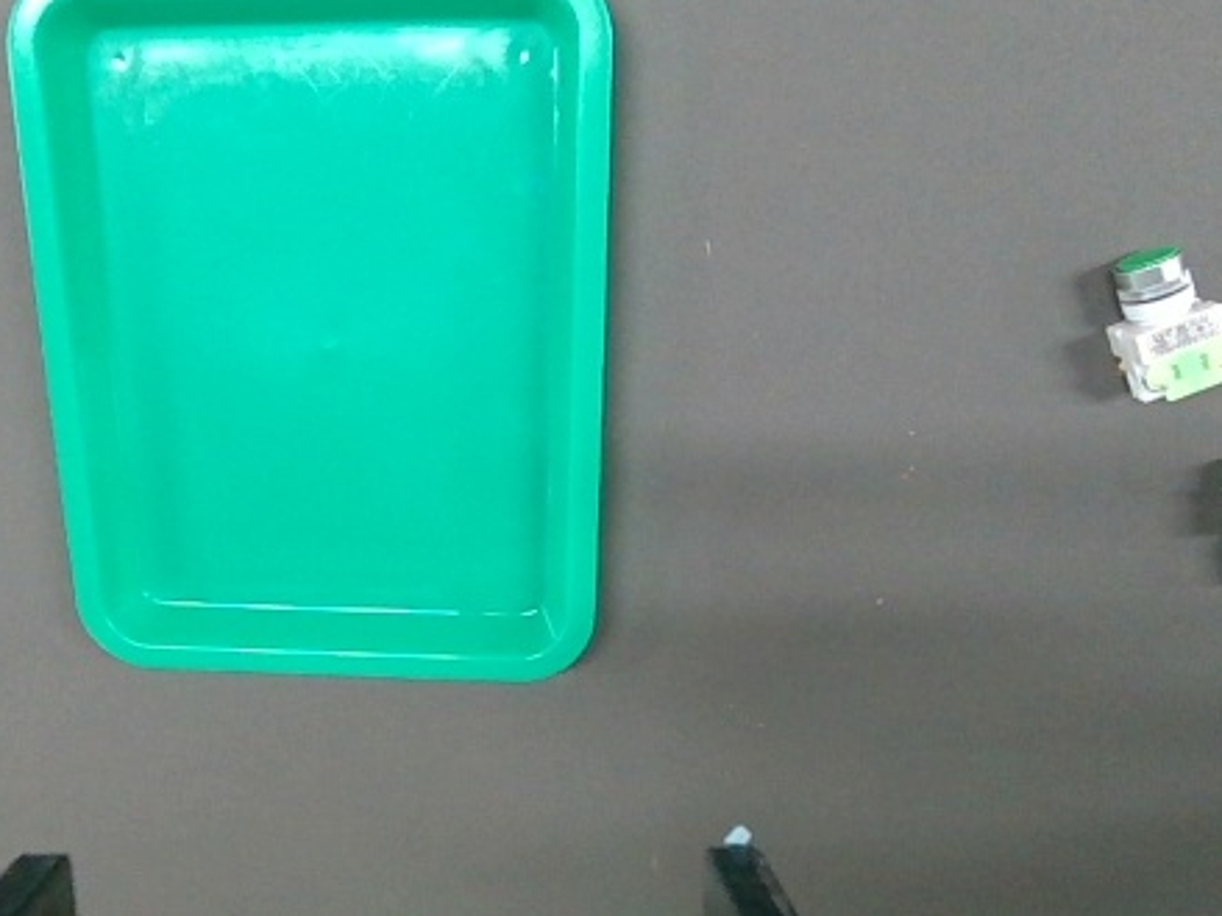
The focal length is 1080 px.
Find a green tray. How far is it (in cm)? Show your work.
Pixel: (315, 310)
Endpoints: (40, 316), (608, 316)
Span in the image = 608 - 40 = 568 px
True span ≈ 26.4 cm
Depth = focal length * true span / span in the image = 1080 * 26.4 / 568 = 50.2 cm
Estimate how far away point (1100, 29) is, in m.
0.450
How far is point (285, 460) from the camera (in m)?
0.545
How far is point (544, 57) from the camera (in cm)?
47.2
